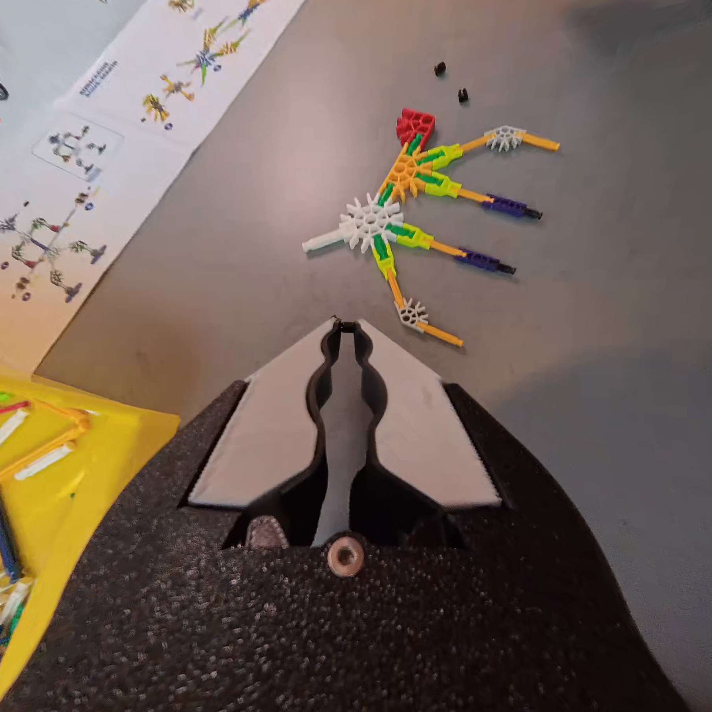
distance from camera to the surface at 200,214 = 21.4cm.
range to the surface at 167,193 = 22.3cm.
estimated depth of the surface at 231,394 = 9.1cm.
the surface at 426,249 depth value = 18.2cm.
